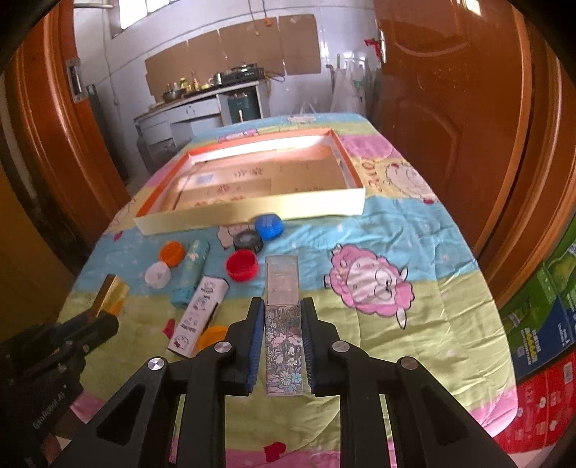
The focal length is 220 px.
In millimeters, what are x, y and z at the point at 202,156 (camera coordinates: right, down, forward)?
(-171, -188, 416)

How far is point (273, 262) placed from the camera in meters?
0.132

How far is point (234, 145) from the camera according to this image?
15.86 inches

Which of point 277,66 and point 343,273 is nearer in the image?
point 343,273

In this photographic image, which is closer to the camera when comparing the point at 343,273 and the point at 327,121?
the point at 343,273

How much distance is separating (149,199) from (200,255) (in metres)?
0.158

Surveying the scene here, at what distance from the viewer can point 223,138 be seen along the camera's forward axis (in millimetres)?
546

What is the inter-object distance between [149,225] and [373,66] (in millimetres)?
2162

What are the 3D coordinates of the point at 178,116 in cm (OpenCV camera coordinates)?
(-89.4, -109.6, 148.4)

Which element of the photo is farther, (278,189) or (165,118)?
(165,118)

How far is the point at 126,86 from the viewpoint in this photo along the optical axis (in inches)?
61.69

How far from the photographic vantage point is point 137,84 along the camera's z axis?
5.152ft

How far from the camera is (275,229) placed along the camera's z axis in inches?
9.03

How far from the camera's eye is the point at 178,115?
4.838 ft

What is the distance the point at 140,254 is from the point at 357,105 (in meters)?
1.503

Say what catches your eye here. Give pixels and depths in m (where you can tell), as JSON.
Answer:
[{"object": "red cap", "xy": [241, 265], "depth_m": 0.206}, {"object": "orange wooden door", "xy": [449, 108], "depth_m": 0.401}, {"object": "clear floral case", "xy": [283, 316]}]

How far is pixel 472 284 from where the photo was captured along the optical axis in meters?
0.156

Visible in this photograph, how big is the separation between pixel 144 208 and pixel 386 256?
32.0 centimetres
